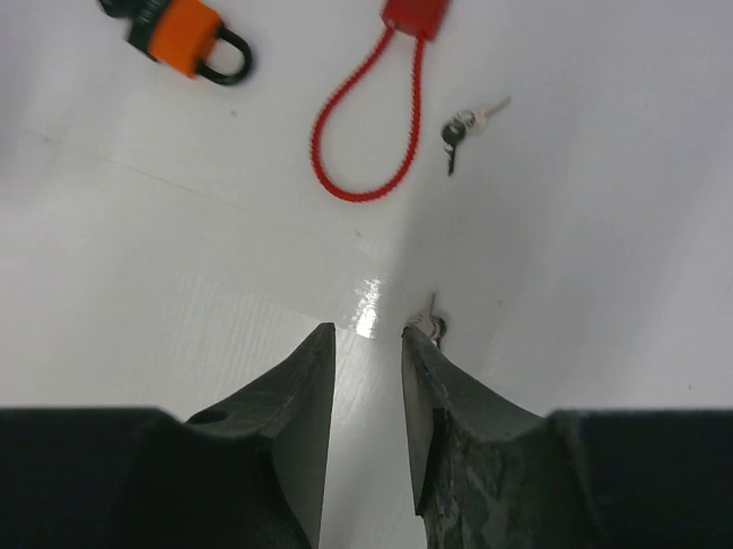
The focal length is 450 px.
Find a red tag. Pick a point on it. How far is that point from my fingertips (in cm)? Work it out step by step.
Where the fingertips would meet: pixel (368, 335), depth ≈ 14.9 cm
Red tag: pixel (418, 17), depth ≈ 25.2 cm
Forward = object depth − fingertip depth = 25.2 − 14.9 = 10.3 cm
Right of the fingertips ≈ 2.8 cm
Down from the fingertips ≈ -16.7 cm
Distance = √(forward² + right² + down²) = √(10.3² + 2.8² + (-16.7)²) = 19.8 cm
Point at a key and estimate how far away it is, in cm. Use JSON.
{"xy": [454, 130], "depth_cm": 26.7}
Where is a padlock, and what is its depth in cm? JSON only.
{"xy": [176, 33], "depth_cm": 26.3}
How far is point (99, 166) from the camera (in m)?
0.29
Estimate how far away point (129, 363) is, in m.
0.29
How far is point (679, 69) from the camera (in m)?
0.26
